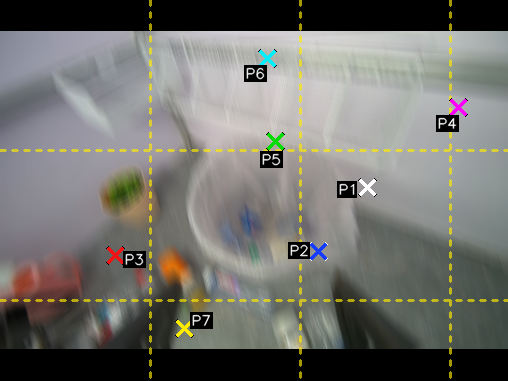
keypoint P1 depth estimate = 56 cm.
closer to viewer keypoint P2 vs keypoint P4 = Keypoint P2.
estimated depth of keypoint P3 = 56 cm.
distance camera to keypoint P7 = 44 cm.
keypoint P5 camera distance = 39 cm.
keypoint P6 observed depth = 42 cm.
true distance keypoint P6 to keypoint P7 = 65 cm.
